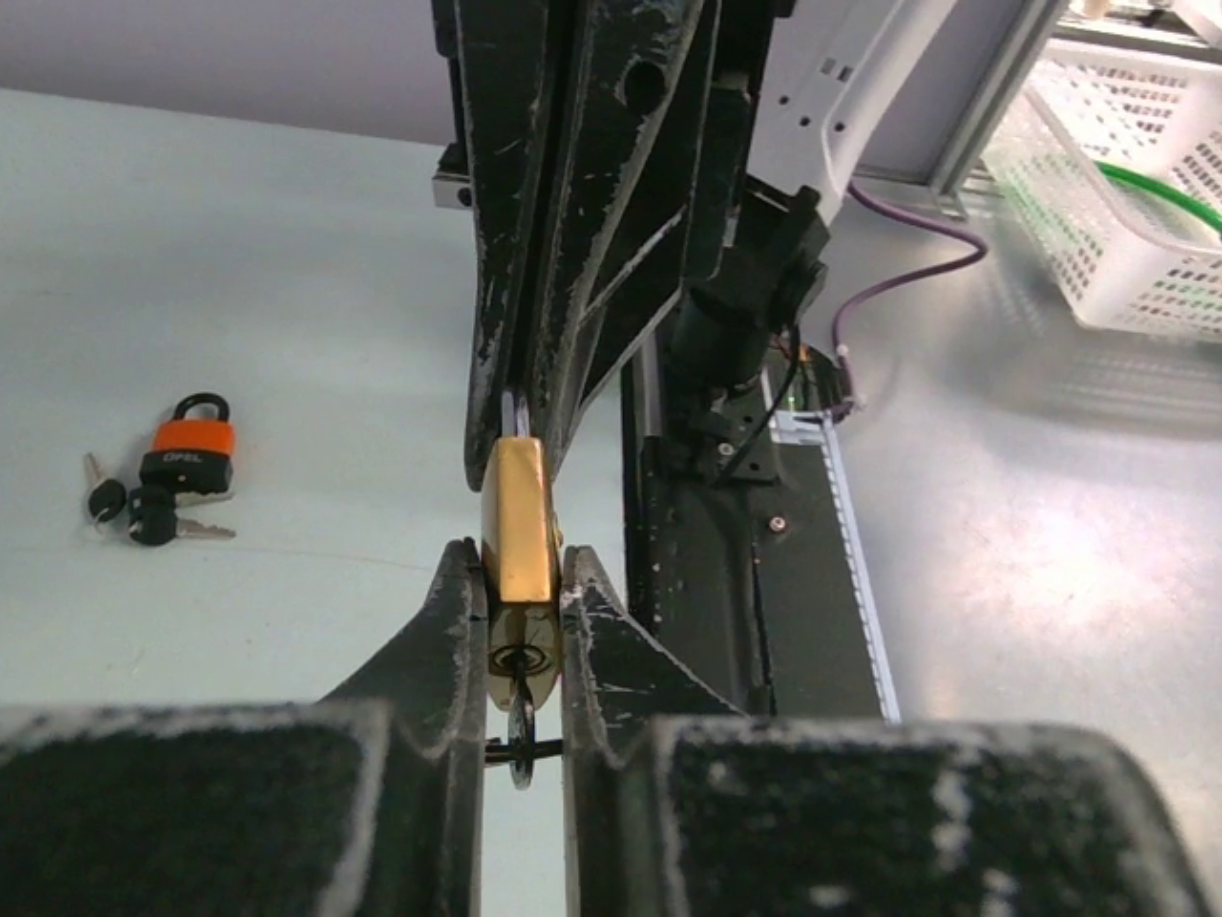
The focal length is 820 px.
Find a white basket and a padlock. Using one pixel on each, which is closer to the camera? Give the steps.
White basket: pixel (1165, 115), depth ≈ 81.8 cm
Padlock: pixel (186, 467), depth ≈ 44.5 cm
Compare the depths: 44.5 < 81.8
Closer to the camera: padlock
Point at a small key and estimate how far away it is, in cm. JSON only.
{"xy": [107, 495], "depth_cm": 44.4}
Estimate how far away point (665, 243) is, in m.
0.190
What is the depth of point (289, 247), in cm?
61.0
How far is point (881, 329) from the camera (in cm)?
63.2
